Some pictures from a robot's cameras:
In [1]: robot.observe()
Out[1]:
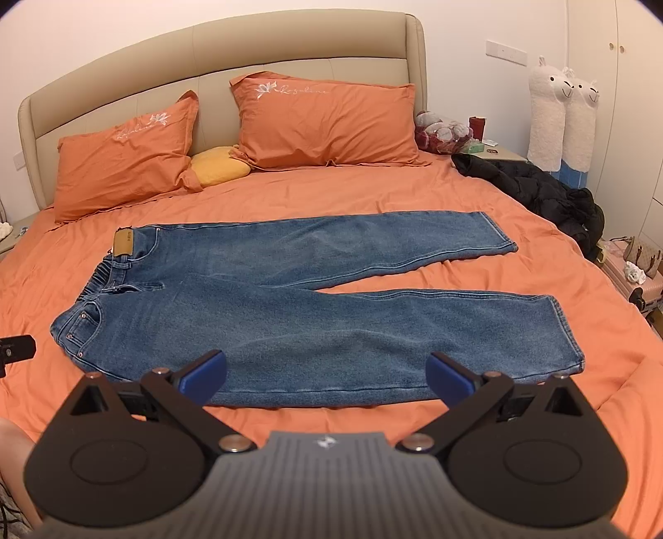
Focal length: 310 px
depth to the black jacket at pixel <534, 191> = 35 inches
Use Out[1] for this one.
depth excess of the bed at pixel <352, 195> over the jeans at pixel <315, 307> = 13 inches
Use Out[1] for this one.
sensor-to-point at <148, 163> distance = 33 inches
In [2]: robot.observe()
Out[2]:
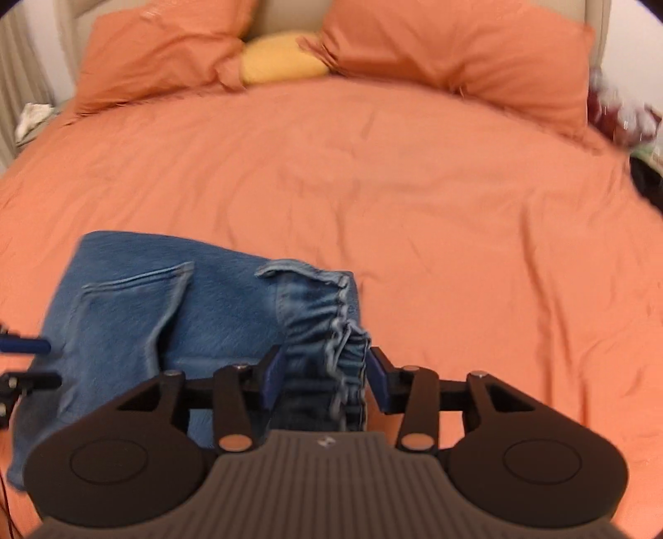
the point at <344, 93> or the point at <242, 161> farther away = the point at <344, 93>
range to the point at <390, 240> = 12 inches
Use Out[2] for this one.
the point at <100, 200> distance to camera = 18 inches
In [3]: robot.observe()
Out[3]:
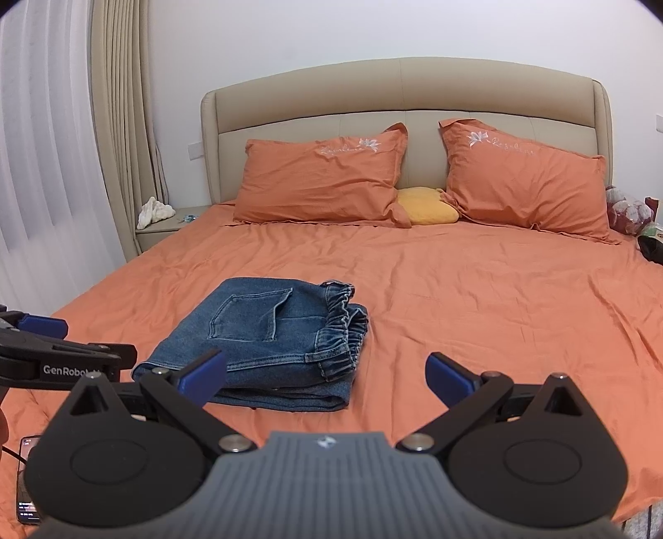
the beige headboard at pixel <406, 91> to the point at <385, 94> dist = 3 inches
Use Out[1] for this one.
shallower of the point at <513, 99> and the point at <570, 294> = the point at <570, 294>
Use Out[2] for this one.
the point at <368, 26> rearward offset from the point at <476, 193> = 3 inches
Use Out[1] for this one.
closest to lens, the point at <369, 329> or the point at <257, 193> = the point at <369, 329>
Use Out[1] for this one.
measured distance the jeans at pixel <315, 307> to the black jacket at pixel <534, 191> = 37 inches
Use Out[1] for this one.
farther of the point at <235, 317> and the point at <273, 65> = the point at <273, 65>
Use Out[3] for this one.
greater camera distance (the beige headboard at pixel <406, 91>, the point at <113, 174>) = the point at <113, 174>
